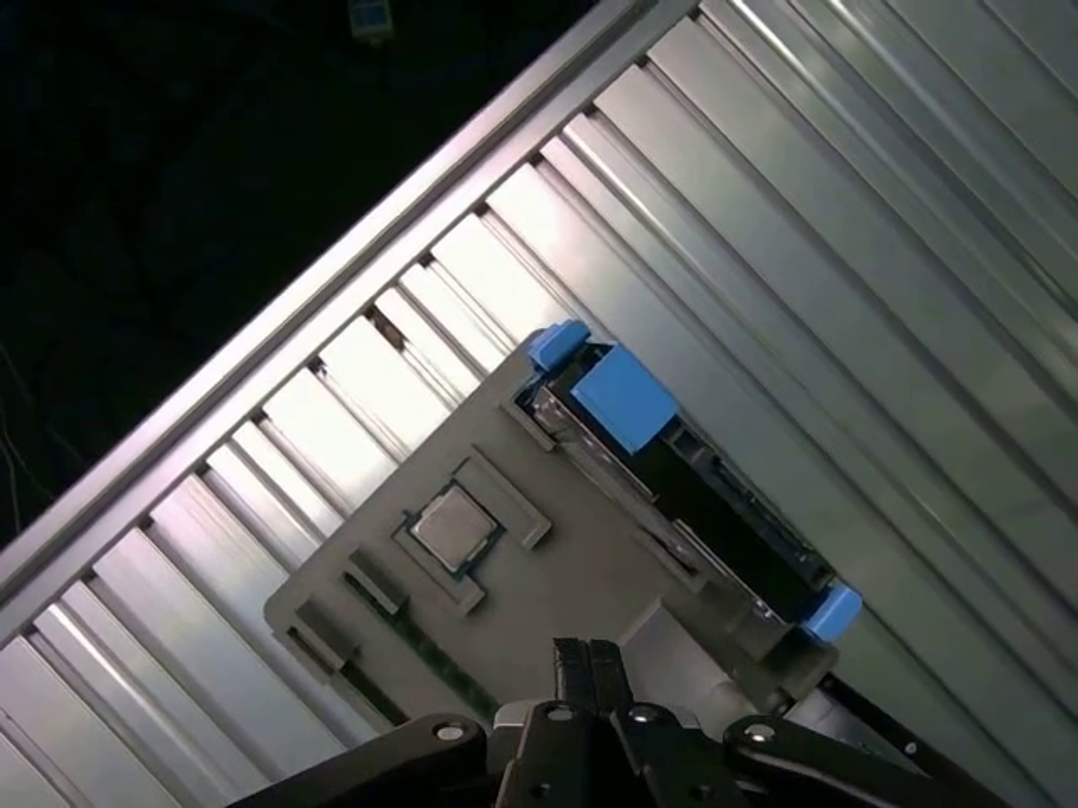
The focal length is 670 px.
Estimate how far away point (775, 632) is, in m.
0.303
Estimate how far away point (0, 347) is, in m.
1.149
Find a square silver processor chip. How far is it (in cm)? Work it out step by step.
Pixel: (455, 529)
Edge pixels: (428, 504), (477, 550)
Size in the image = √((477 - 428)² + (550 - 504)²) = 67 px
Actual size ≈ 3.3 cm
Depth = focal length × actual size / size in the image = 670 × 3.3 / 67 = 33.0 cm
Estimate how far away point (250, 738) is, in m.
0.339
